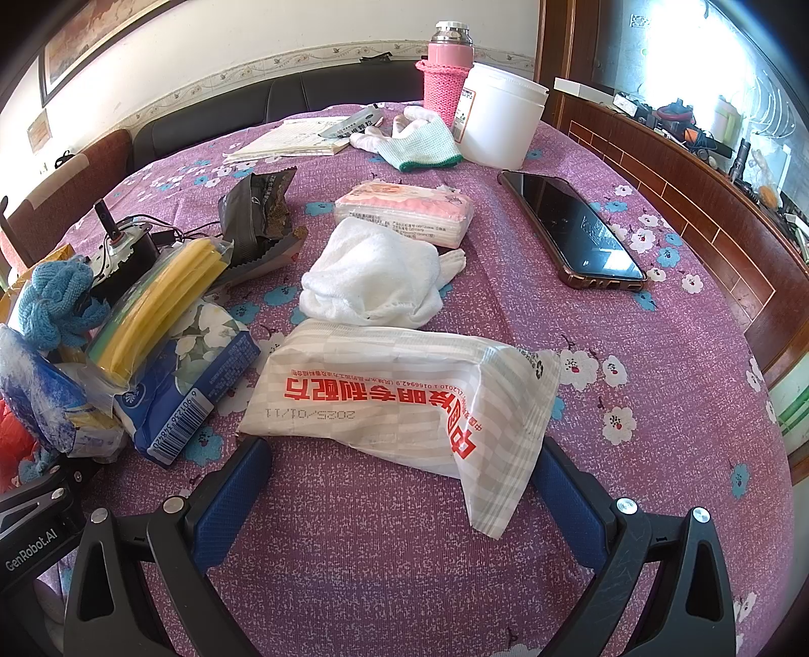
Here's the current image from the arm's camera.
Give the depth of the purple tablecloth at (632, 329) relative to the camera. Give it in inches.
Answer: roughly 5.9 inches
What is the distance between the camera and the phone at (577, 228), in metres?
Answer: roughly 0.198 metres
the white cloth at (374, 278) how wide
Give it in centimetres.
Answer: roughly 5.6 centimetres
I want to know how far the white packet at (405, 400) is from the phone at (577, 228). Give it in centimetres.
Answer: roughly 19.7 centimetres
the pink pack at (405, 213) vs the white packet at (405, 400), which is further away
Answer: the pink pack
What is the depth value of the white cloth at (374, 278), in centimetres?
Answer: roughly 11.3 centimetres
